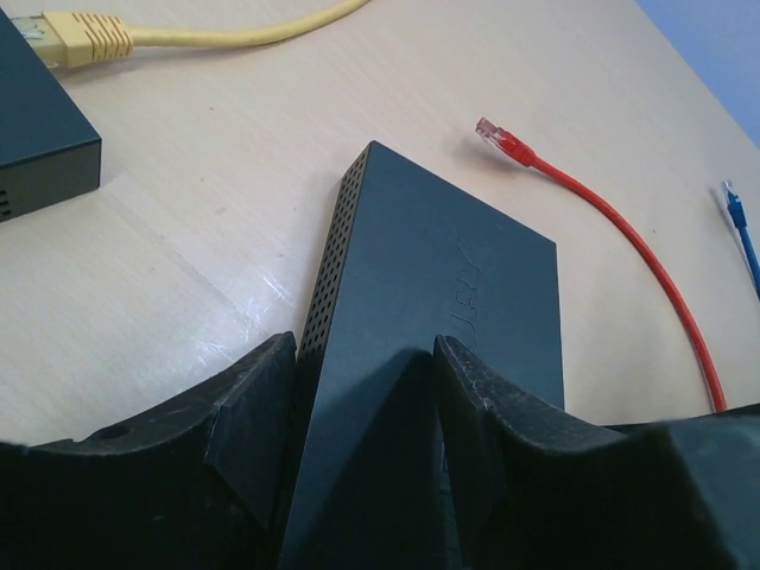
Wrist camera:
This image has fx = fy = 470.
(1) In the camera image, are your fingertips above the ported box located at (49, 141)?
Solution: nope
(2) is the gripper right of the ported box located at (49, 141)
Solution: yep
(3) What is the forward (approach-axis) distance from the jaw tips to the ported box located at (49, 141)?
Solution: around 0.021 m
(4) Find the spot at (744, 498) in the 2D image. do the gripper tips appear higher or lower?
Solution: higher
